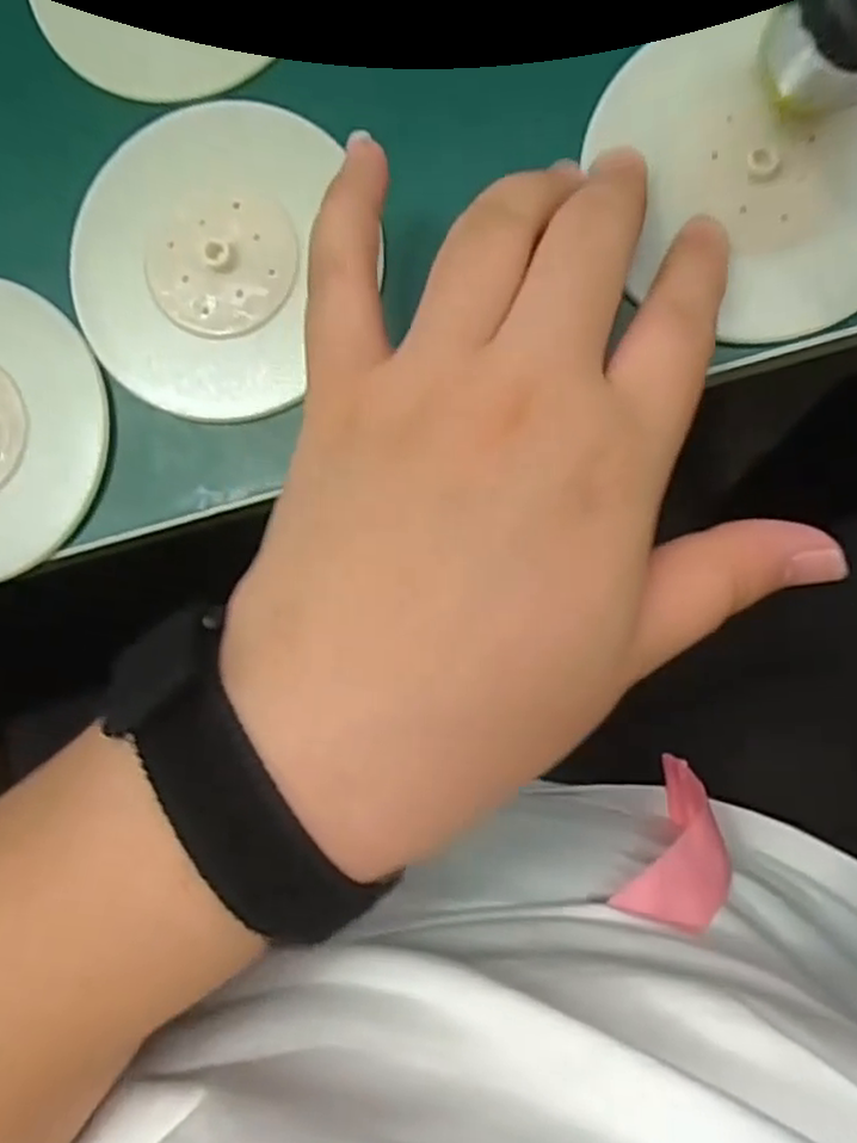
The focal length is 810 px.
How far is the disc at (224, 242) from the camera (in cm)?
22.0
